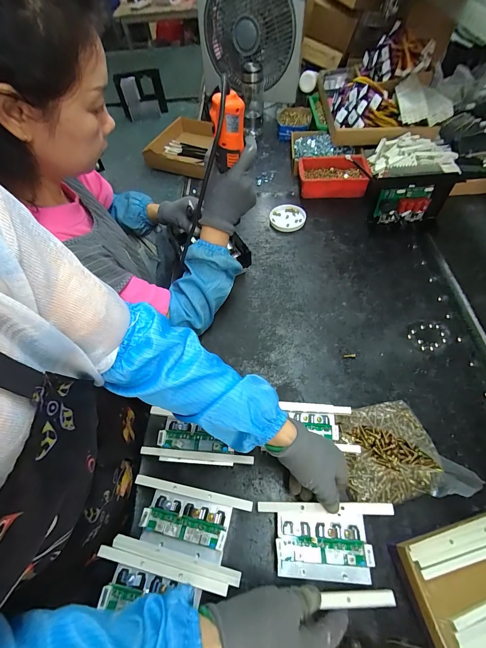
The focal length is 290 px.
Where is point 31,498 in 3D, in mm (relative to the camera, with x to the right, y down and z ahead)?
(-146, 121, 203)

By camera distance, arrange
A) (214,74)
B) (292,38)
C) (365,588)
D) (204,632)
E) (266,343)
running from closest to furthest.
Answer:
1. (204,632)
2. (365,588)
3. (266,343)
4. (292,38)
5. (214,74)

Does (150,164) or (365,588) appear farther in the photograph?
(150,164)

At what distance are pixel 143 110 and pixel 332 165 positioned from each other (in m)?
0.864

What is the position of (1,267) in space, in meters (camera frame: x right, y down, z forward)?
(-0.154, -0.036, 0.187)

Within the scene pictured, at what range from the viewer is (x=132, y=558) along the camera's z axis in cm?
39.3

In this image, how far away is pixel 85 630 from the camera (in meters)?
0.260

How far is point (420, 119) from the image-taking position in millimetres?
867

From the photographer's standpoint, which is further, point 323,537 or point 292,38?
point 292,38

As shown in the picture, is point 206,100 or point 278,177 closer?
point 278,177

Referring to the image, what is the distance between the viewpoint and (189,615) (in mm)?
282

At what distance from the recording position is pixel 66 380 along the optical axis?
0.759ft

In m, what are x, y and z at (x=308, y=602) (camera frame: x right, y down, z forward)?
(0.072, 0.309, 0.324)

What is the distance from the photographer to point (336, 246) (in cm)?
77.1

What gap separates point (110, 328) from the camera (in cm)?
27.4

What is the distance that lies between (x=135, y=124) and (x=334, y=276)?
1.096m

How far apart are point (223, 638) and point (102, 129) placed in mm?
625

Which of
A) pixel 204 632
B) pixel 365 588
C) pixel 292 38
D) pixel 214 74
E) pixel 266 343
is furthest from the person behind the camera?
pixel 214 74

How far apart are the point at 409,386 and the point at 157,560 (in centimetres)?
49.9

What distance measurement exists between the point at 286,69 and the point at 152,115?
56.3cm

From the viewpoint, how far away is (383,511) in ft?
1.250

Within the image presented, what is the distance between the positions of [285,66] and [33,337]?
1.359 m

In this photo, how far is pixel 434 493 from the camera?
1.473 ft
